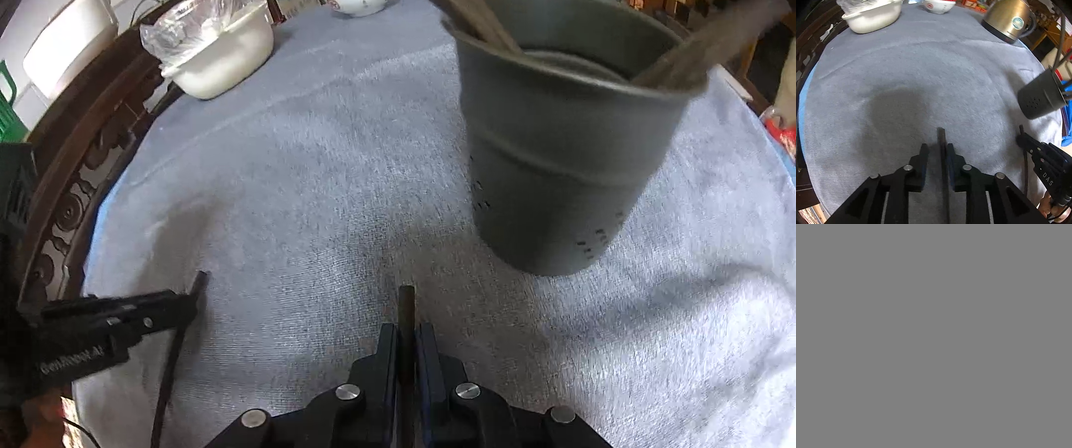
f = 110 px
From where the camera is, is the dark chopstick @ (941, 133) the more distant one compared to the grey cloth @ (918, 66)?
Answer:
No
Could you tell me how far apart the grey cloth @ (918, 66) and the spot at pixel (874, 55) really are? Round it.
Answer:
10 cm
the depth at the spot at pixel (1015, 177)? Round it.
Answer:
12 cm
